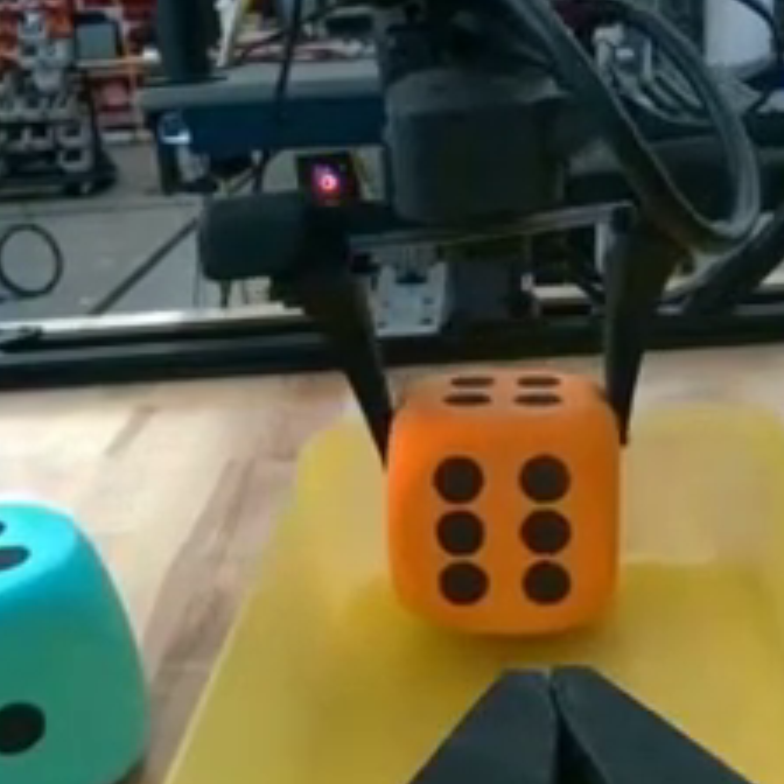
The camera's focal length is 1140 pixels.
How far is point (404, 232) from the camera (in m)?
0.392
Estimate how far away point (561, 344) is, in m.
0.749
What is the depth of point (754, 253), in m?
0.727
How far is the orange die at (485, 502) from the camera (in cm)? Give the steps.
Real size ≈ 8.1 cm
Opposite edges: (386, 502), (621, 502)
Apparent size = 621 - 386 = 235 px
Distance from the camera = focal length * real size / apparent size = 1140 * 8.1 / 235 = 39.3 cm
